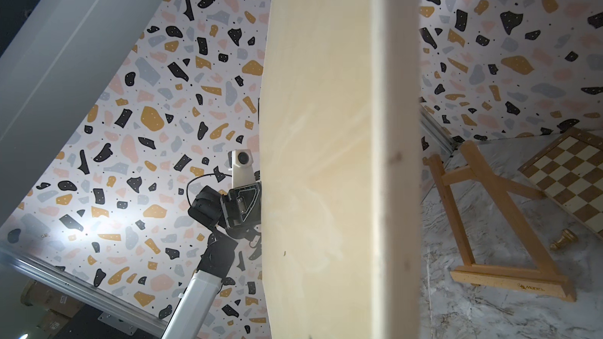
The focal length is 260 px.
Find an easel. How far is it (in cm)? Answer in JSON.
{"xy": [511, 282], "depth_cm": 42.1}
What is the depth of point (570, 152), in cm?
48.8
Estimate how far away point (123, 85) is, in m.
0.708
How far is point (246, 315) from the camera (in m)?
0.870
